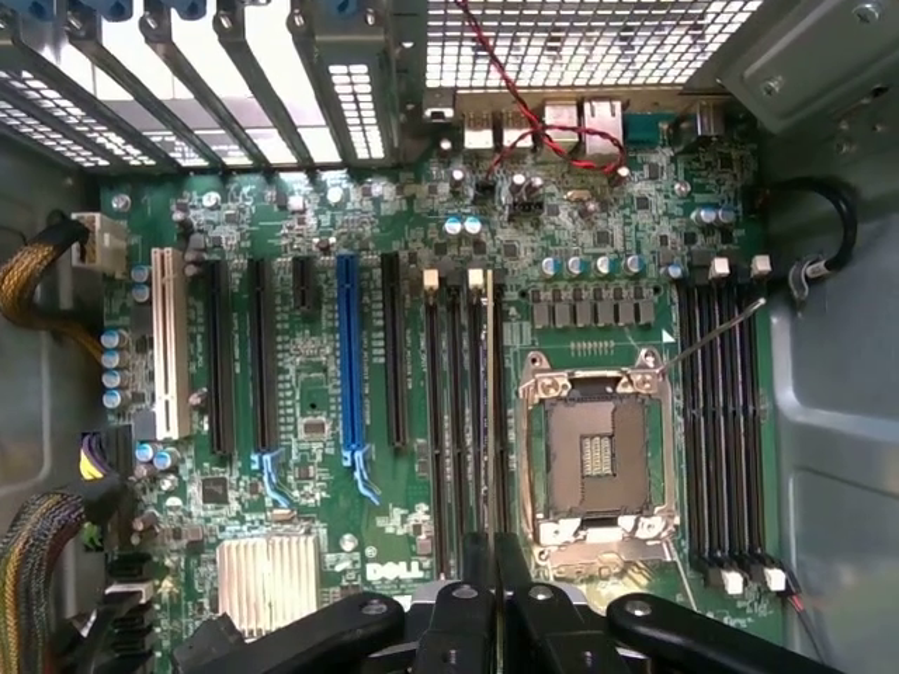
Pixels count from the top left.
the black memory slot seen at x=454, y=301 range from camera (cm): 26.3
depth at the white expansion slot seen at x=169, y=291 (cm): 24.6
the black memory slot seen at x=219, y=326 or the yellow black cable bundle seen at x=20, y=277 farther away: black memory slot
